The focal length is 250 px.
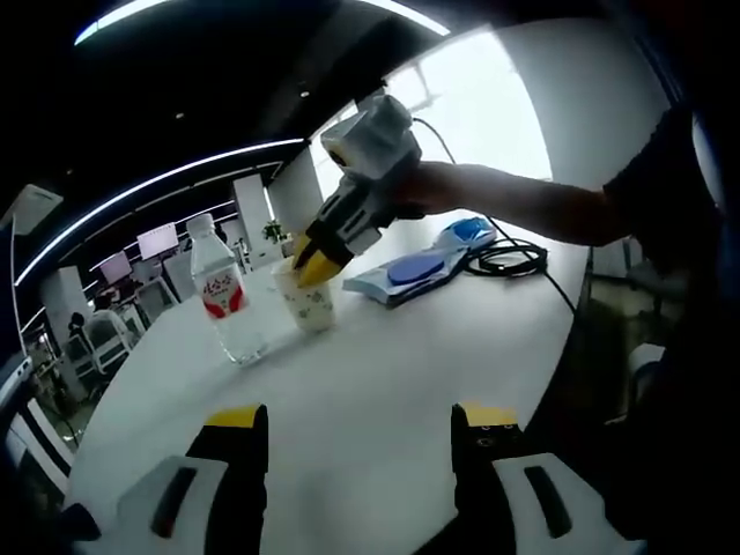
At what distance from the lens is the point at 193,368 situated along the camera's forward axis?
0.893 ft

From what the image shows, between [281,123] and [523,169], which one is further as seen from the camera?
[281,123]

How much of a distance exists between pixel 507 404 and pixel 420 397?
0.199 feet

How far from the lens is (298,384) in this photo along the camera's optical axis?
20.3 cm

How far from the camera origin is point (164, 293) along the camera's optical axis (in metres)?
1.84

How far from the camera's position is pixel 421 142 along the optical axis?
257.8 centimetres

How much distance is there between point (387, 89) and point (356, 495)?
374.0cm

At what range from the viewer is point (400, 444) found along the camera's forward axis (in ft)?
0.40

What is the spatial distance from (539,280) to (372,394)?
0.26 m

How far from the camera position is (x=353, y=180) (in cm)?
23.5

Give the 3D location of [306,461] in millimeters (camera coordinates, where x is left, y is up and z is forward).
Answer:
(36, -104, 122)

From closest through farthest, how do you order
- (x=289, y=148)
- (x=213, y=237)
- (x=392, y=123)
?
(x=392, y=123), (x=213, y=237), (x=289, y=148)

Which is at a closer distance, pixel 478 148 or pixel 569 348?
pixel 569 348

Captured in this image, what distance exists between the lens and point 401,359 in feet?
0.67

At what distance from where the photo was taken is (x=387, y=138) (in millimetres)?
175

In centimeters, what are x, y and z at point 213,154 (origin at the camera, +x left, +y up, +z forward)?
(263.5, 241.3, 312.6)

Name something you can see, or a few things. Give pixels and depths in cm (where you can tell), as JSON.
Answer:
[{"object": "coiled black cable", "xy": [515, 260]}, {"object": "clear water bottle", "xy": [226, 310]}, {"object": "patterned paper cup", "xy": [308, 303], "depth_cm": 27.3}, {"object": "round white table", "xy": [382, 370], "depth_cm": 19.6}]

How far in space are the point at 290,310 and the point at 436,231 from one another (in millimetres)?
624
